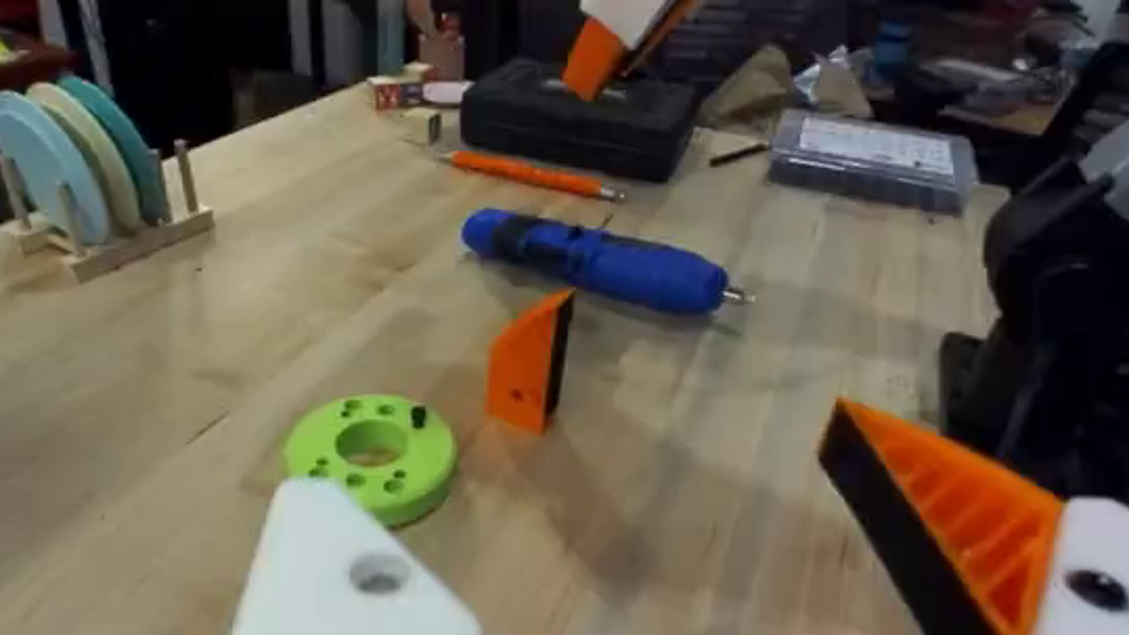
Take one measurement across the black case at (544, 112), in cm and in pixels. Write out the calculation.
True span ~ 23.7 cm
Opposite edges: (463, 99), (689, 136)
Span in the image = sqrt((689 - 463)**2 + (136 - 99)**2) = 229 px
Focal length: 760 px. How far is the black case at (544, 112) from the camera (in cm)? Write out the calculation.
Depth = focal length * true span / span in the image = 760 * 23.7 / 229 = 78.7 cm
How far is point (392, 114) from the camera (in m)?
0.926
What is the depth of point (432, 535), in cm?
37.7
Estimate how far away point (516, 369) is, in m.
0.434
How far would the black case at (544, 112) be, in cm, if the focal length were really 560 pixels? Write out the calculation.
Depth = focal length * true span / span in the image = 560 * 23.7 / 229 = 58.0 cm
